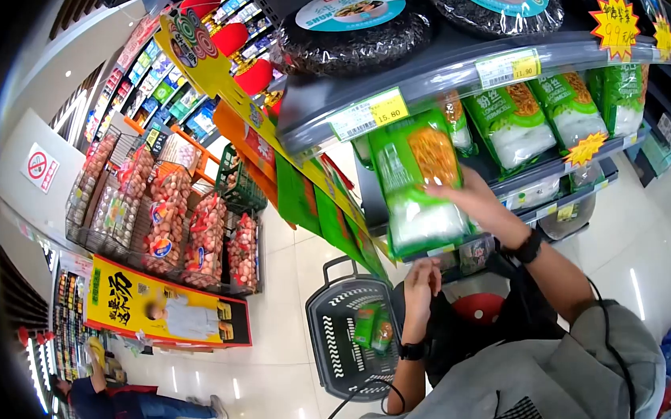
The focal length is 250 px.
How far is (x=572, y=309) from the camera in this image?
21.5 centimetres

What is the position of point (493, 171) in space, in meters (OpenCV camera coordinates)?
(0.335, -0.085, 0.443)

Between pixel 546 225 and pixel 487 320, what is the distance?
517 millimetres

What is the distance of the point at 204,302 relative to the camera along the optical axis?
131.9cm

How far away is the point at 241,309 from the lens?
161.4cm

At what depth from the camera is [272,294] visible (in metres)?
1.60

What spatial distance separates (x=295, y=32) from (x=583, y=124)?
58.4cm

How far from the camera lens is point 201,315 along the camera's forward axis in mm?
1245

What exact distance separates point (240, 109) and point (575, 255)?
1601mm

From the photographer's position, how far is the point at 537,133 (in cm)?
35.2

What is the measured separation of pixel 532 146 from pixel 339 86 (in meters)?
0.40

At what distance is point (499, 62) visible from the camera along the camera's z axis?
0.19 meters

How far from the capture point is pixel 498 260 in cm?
31.4

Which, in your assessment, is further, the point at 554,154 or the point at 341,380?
the point at 341,380

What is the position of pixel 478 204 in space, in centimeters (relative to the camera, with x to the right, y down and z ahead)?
(19.5, -0.7, 29.6)

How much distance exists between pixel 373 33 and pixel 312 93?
0.394 ft

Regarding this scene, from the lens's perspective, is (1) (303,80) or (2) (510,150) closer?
(1) (303,80)

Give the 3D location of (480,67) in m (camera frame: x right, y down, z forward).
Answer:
(0.150, -0.156, 0.197)

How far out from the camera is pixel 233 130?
0.21 metres

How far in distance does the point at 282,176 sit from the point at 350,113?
102 millimetres
